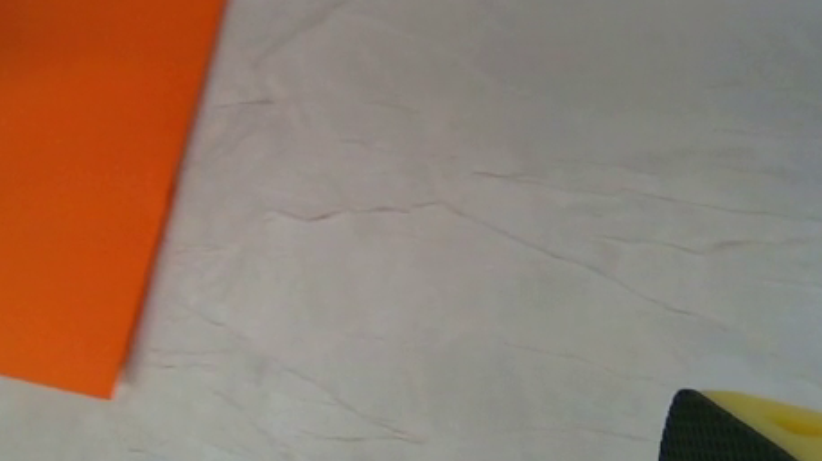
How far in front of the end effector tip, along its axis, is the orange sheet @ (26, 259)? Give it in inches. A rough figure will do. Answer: ~7 in
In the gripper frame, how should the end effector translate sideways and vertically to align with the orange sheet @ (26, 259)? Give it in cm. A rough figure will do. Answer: left 11 cm; down 9 cm
